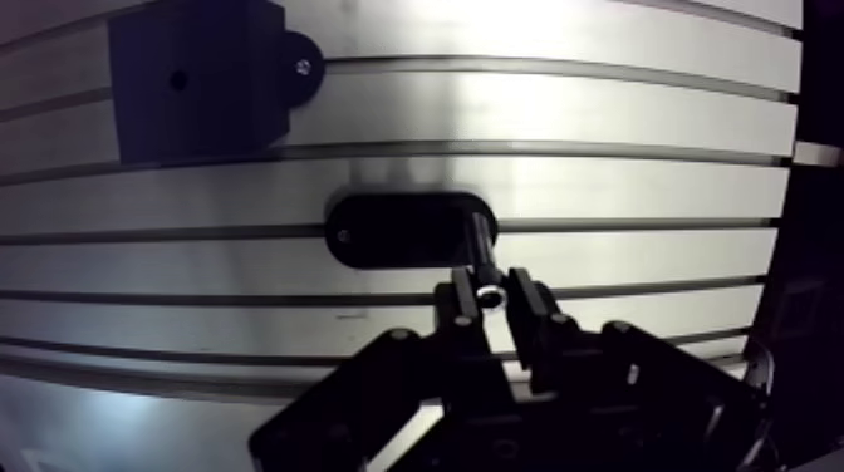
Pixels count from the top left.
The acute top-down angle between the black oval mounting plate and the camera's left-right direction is 0°.
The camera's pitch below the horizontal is 68°.
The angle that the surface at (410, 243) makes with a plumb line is 80°.
